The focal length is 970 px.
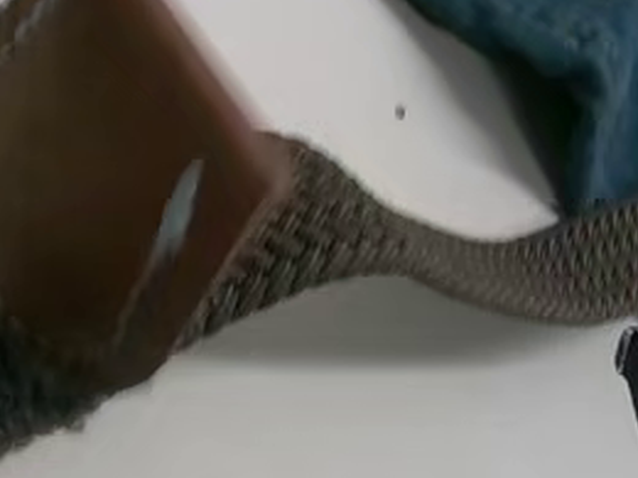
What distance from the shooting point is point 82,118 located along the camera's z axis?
0.08m

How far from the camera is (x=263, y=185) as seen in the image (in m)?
0.07

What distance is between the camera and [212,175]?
73 millimetres

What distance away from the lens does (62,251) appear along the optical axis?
8.3 cm

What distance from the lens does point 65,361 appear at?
9.0cm

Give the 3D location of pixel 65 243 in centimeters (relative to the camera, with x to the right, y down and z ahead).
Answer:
(-2.2, 0.0, 8.2)

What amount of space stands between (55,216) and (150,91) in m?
0.02

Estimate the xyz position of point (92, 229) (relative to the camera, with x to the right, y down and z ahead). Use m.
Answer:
(-0.019, -0.001, 0.080)

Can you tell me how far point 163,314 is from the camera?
81 millimetres

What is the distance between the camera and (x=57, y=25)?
0.252 ft

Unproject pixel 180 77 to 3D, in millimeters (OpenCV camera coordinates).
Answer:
(-10, -12, 72)

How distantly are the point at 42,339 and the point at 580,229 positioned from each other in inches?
5.28

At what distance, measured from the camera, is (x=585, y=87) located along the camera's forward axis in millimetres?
206

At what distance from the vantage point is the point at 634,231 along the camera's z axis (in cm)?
20.5
